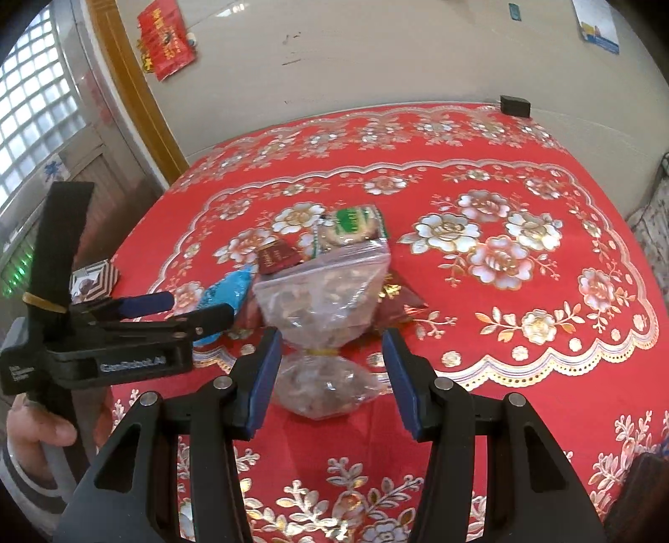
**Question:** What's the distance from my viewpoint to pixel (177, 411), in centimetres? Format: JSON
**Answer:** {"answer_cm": 6.2}

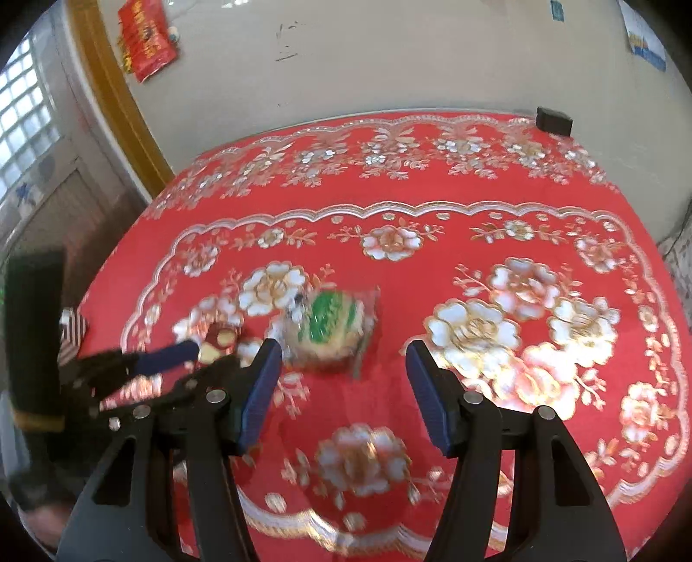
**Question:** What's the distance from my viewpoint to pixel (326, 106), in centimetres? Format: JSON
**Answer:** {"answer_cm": 46.0}

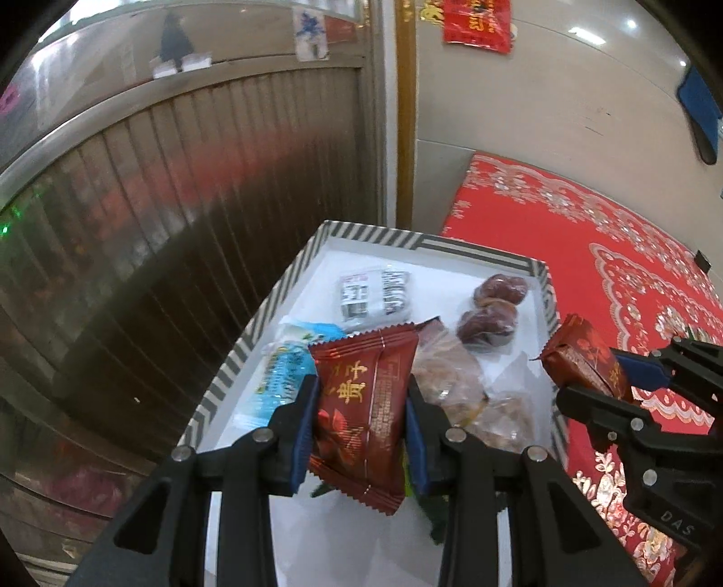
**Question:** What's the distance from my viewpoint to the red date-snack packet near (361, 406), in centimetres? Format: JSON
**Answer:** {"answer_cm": 9.5}

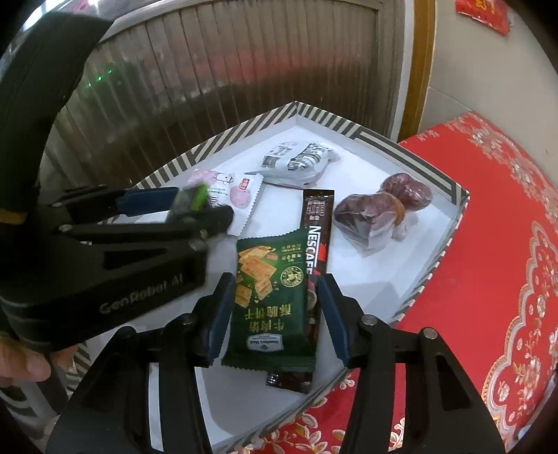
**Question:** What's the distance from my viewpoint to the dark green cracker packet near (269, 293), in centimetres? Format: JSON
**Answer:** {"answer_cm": 12.3}

